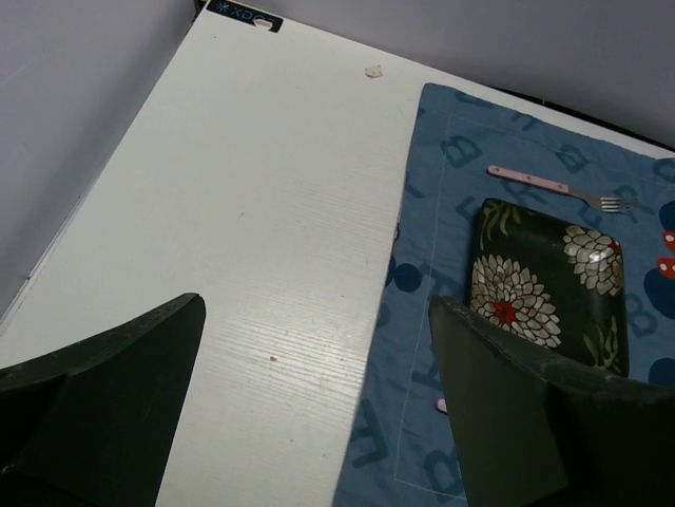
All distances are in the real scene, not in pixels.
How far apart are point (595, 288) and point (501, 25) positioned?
0.377m

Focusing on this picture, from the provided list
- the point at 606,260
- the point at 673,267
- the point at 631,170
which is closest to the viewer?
the point at 606,260

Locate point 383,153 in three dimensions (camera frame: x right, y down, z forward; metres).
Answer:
(0.072, -0.138, 0.551)

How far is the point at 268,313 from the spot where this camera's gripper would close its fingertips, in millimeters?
298

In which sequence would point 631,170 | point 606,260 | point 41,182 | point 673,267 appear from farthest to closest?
point 631,170 → point 673,267 → point 606,260 → point 41,182

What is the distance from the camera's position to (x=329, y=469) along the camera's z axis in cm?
38.8

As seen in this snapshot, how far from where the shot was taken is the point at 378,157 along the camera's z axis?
0.546 meters

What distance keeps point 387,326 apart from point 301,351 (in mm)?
97

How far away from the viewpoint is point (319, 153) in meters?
0.534

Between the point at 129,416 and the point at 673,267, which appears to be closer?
the point at 129,416

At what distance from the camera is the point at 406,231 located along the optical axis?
50.3cm

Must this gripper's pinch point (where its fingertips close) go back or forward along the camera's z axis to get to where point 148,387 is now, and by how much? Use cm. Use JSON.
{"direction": "back", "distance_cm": 4.2}

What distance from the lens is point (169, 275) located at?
1.437 ft

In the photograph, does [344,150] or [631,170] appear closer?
[344,150]

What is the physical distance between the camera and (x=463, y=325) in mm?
115

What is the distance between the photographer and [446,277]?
0.484 meters

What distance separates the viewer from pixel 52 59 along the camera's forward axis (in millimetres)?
401

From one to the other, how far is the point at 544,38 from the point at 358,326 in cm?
48.2

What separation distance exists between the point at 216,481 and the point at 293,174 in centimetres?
34.1

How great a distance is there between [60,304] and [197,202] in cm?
17.5

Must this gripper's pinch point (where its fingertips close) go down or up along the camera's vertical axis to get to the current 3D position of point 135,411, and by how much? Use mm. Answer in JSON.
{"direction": "down", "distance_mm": 21}

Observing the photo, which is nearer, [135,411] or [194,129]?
[135,411]

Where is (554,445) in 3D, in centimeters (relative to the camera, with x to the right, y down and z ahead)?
(3.7, 3.1, 6.7)

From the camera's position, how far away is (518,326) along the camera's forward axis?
471 millimetres

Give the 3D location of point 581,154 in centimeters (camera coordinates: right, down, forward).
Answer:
(37.5, -15.3, 61.0)

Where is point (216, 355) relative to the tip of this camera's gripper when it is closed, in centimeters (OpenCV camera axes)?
(-10.7, 8.1, 26.4)

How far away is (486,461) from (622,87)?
710 mm
